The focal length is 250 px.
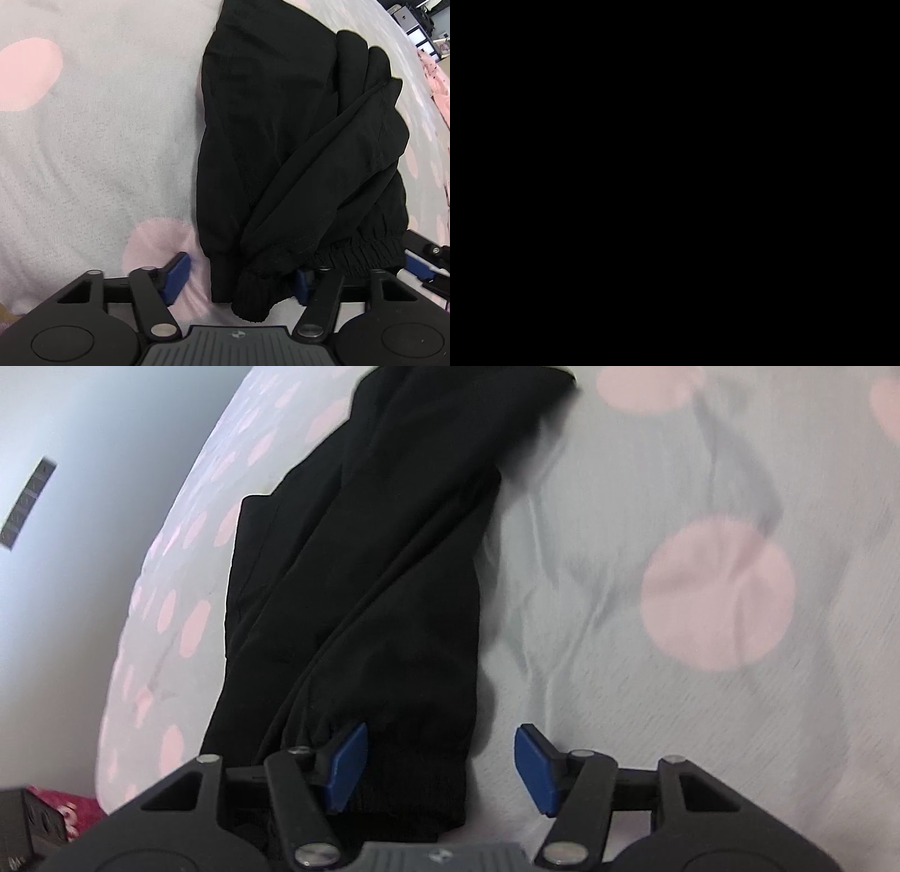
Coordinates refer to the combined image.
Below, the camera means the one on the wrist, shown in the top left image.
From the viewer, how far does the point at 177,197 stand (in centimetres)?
16.2

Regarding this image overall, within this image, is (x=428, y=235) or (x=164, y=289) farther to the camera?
(x=428, y=235)

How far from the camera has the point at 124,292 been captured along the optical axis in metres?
0.086

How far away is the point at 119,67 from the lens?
0.167 metres

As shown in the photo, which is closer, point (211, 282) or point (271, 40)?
point (211, 282)

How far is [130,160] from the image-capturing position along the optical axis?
0.507ft

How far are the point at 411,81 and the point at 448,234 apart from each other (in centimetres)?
49.5

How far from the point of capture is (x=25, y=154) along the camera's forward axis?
0.122 metres

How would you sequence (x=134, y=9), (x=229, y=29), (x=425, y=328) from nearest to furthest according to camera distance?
(x=425, y=328) → (x=134, y=9) → (x=229, y=29)

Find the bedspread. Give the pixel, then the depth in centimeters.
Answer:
(70,162), 13.5 centimeters

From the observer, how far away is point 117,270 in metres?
0.132

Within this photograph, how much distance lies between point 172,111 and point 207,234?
91mm

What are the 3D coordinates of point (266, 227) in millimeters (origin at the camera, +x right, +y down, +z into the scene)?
(26, 28, 153)

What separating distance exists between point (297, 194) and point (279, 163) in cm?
3.5

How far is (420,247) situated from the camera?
0.170 m

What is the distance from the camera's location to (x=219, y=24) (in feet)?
0.722

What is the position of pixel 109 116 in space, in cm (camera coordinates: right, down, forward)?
(-7.9, -4.6, 15.5)

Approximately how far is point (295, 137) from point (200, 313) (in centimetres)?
15.9
